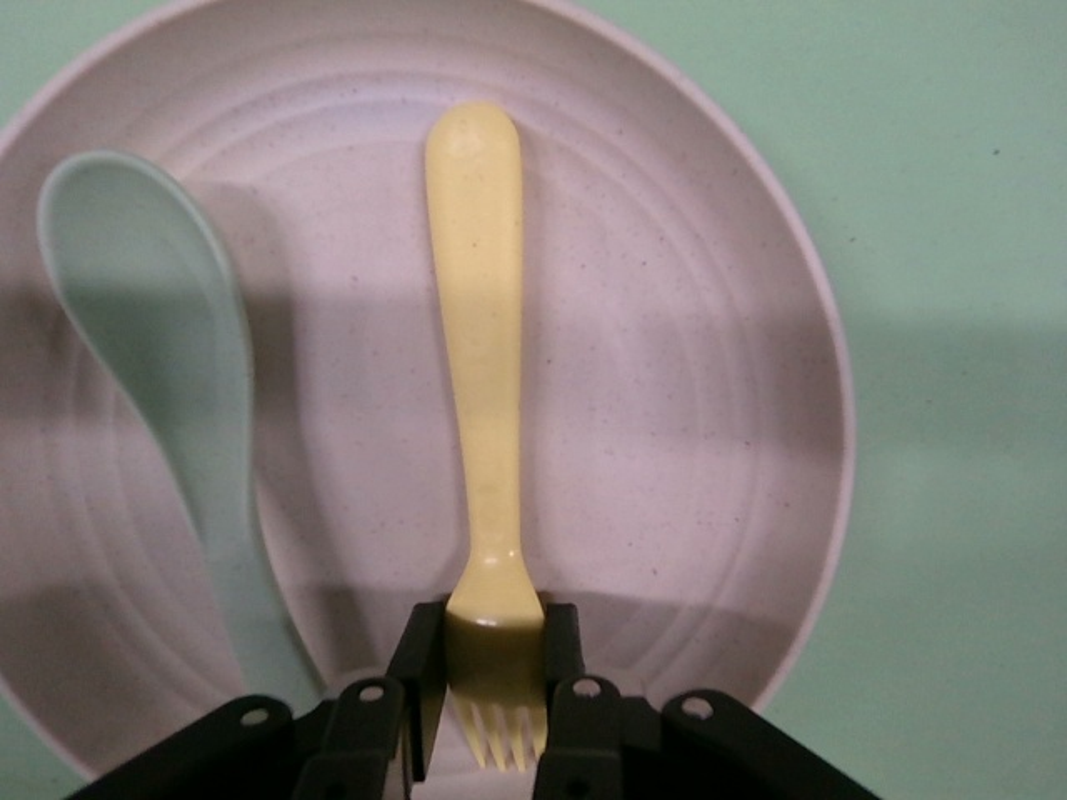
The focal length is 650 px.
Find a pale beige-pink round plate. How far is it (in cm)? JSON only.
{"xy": [701, 334], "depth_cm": 15.6}
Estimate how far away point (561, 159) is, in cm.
15.0
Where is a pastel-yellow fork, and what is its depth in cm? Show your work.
Pixel: (479, 385)
Edges: (471, 102), (501, 768)
Span in the image = sqrt((501 - 471)^2 + (768 - 102)^2) = 667 px
Physical span: about 15.2 cm
Distance from the camera = focal length * physical span / span in the image = 650 * 15.2 / 667 = 14.8 cm
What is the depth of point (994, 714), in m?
0.172
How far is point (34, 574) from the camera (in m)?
0.154
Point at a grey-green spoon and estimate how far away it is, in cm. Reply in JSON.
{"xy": [157, 385], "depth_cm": 14.6}
